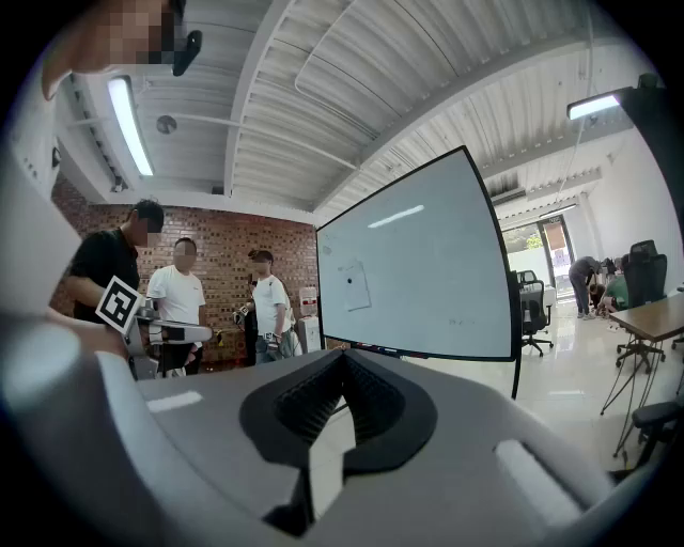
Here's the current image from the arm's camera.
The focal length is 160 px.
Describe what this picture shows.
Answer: A wide fisheye view from a gripper shows a bright room with several people, a large whiteboard, office chairs and a table.
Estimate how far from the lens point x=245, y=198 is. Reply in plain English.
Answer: Point x=245, y=198 has a depth from the camera of 2.18 m.
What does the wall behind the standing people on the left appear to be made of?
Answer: Reddish-brown brick
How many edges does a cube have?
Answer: A cube has 12 edges.
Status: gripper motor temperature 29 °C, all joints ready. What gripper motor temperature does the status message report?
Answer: The gripper motor temperature is reported as 29 °C.
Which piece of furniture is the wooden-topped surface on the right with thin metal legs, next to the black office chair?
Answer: Table
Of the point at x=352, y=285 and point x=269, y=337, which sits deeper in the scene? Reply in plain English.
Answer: Comparing how far the point at x=352, y=285 and point x=269, y=337 are from the camera, the farther is point x=269, y=337.
